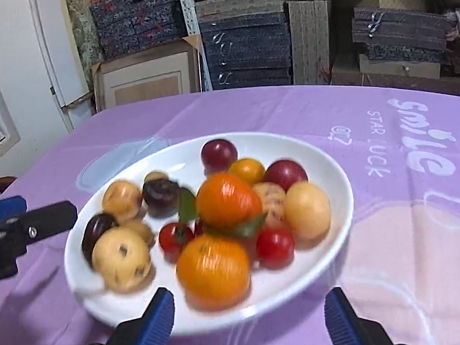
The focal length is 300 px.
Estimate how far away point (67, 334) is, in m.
0.21
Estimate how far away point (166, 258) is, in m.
0.25
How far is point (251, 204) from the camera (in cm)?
19.2
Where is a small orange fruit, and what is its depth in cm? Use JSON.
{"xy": [213, 266], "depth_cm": 18.0}
